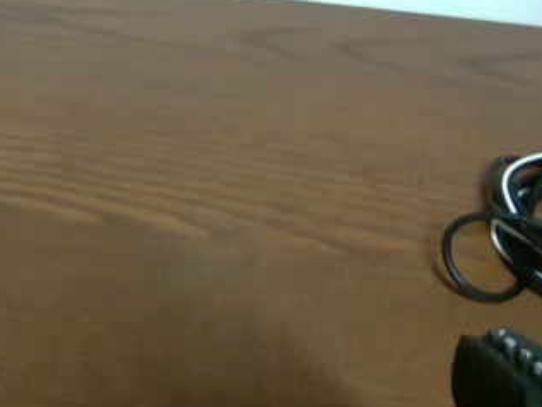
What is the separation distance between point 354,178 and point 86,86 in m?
0.208

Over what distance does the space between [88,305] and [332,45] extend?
33.4 cm

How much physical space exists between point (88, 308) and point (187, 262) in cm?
5.6

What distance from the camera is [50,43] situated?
44.4 cm

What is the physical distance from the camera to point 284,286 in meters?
0.287

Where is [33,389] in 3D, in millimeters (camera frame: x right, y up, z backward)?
(-100, -78, -229)

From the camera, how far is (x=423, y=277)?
1.002ft

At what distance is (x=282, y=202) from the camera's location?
0.334 metres

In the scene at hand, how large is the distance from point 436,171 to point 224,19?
256 mm

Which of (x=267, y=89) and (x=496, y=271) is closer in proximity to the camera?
(x=496, y=271)

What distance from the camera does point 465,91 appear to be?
0.462 meters

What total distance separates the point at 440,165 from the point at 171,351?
8.82 inches

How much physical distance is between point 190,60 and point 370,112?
0.494 feet

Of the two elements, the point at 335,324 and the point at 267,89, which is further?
the point at 267,89

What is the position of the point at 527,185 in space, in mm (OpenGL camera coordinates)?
(158, 12, -361)

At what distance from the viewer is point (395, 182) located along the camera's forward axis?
362 millimetres

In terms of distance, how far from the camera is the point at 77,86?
0.400 metres

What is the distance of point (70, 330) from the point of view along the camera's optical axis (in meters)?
0.251

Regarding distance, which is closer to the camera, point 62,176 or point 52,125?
point 62,176

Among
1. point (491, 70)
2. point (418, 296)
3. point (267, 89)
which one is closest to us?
point (418, 296)

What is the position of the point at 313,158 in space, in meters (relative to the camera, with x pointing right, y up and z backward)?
(0.027, 0.030, -0.370)

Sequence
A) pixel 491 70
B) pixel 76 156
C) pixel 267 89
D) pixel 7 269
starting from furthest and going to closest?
pixel 491 70
pixel 267 89
pixel 76 156
pixel 7 269

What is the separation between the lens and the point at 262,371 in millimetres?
251
